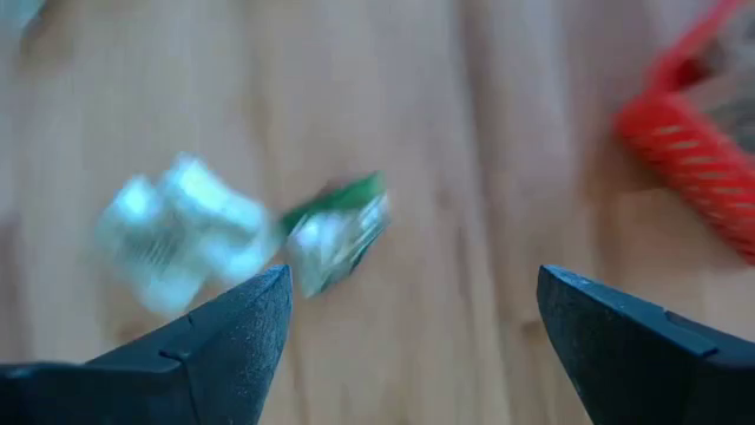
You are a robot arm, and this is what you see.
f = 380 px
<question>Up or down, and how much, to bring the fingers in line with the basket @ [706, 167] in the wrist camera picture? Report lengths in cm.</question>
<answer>up by 2.6 centimetres</answer>
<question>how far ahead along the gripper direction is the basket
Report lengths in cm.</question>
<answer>2.8 centimetres</answer>
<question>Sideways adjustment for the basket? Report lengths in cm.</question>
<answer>right by 9.6 centimetres</answer>
